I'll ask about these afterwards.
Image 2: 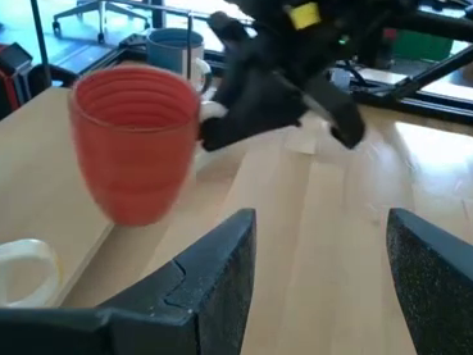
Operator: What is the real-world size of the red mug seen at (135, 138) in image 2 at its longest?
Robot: 12.4 cm
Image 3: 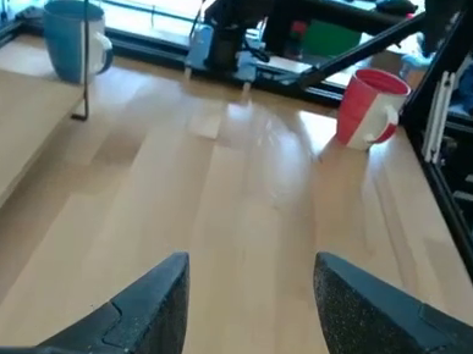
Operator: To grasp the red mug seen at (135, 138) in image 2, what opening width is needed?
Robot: 7.8 cm
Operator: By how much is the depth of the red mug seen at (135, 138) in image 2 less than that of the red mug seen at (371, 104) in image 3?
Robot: 30.4 cm
